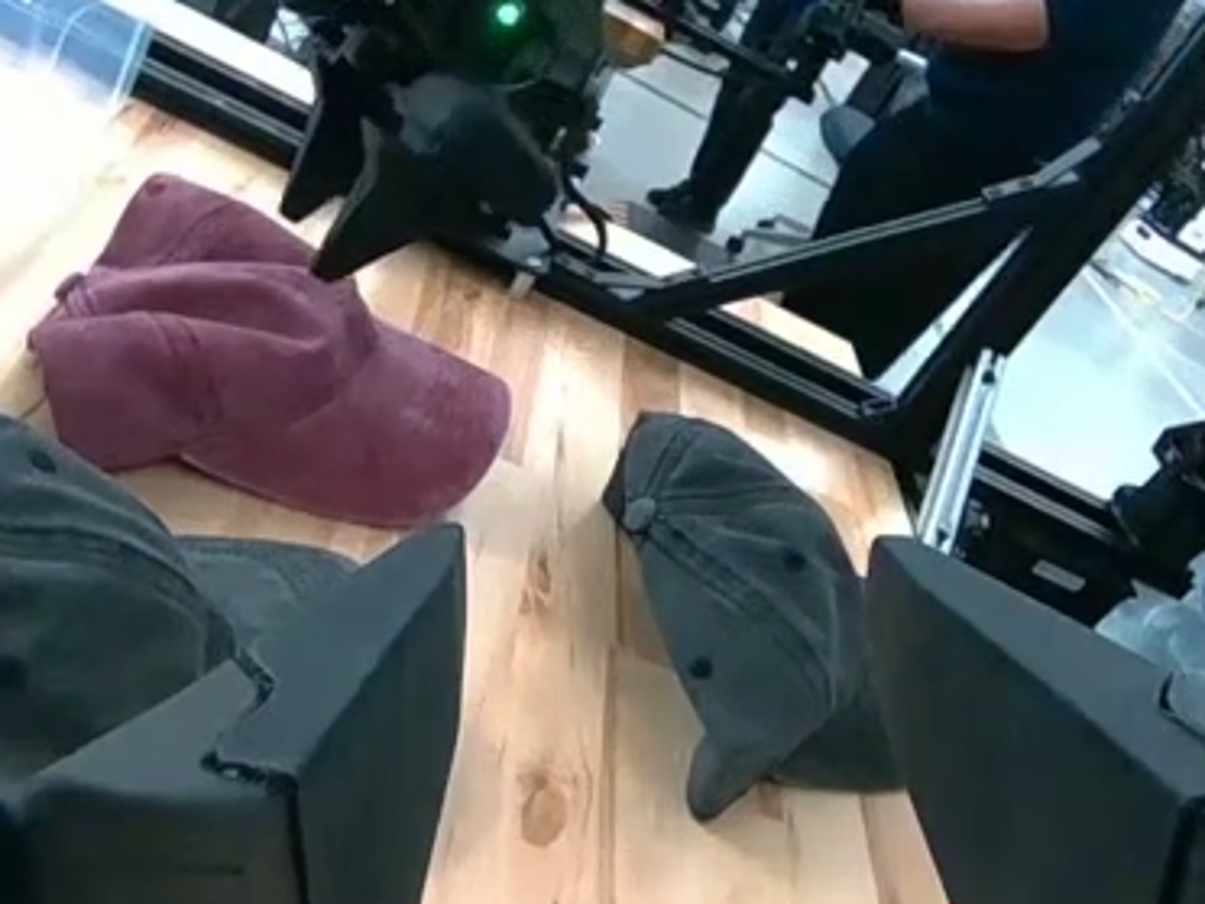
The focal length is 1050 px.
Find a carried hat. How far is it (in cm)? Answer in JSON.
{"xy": [756, 591], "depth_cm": 46.2}
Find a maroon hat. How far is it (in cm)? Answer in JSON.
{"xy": [221, 361], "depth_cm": 47.5}
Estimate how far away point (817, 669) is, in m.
0.46
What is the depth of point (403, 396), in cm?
52.7
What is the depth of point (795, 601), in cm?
46.2
